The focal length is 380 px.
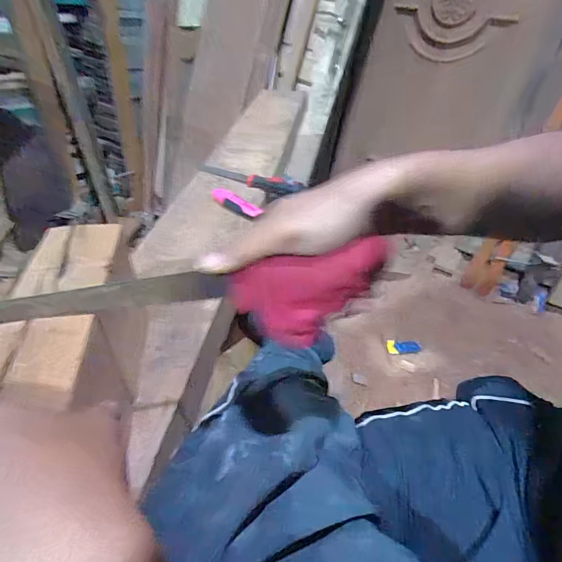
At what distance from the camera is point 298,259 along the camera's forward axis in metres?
0.25

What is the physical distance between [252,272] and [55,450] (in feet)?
0.46

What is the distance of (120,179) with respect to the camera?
6.723 ft

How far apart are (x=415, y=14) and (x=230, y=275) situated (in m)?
1.80

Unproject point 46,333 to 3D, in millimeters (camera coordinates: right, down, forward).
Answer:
(-147, 33, 236)

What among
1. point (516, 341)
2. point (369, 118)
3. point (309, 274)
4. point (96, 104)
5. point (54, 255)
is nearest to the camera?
point (309, 274)

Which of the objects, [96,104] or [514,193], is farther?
[96,104]

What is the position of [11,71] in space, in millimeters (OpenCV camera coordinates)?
(-1054, -818, 1470)

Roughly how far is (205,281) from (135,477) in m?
0.16

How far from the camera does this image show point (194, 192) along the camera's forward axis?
64.2cm

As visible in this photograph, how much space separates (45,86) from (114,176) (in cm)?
51.4

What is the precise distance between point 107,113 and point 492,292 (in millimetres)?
1955

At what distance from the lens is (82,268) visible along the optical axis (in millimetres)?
289

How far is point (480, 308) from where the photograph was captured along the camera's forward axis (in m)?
1.50

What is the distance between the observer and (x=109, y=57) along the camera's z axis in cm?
175.8

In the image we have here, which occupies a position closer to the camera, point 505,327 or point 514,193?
point 514,193

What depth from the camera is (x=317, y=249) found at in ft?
0.79

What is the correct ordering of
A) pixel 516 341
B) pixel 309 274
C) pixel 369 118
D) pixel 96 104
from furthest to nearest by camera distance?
pixel 96 104 → pixel 516 341 → pixel 369 118 → pixel 309 274

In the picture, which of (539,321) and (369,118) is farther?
(539,321)

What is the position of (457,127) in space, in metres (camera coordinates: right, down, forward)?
(0.683, -0.594, 1.454)

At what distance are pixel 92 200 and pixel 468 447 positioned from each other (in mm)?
2038

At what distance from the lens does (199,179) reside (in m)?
0.67

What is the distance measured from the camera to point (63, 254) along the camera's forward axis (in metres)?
0.29
